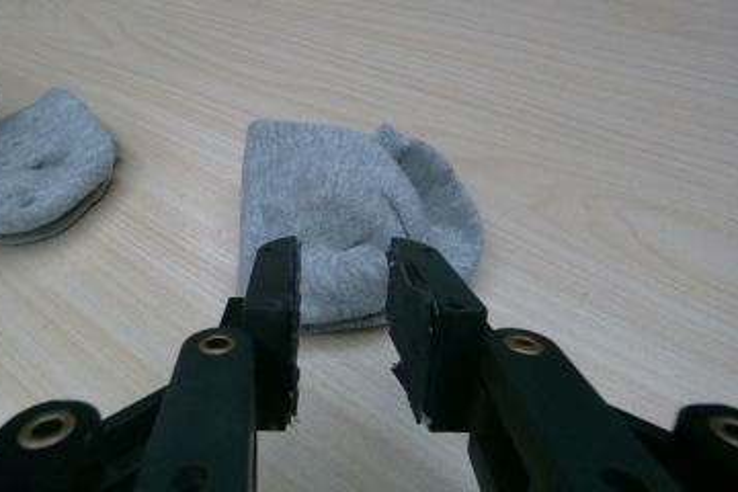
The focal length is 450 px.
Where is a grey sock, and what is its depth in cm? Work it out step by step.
Pixel: (345, 189)
Opposite edges: (242, 224), (482, 233)
Span in pixels = √((482 − 242)² + (233 − 224)²) = 240 px
Actual span ≈ 8.6 cm
Depth = focal length × actual span ÷ span in pixels = 450 × 8.6 ÷ 240 = 16.1 cm
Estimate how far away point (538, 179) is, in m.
0.186
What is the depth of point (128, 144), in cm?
21.8
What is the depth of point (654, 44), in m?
0.245
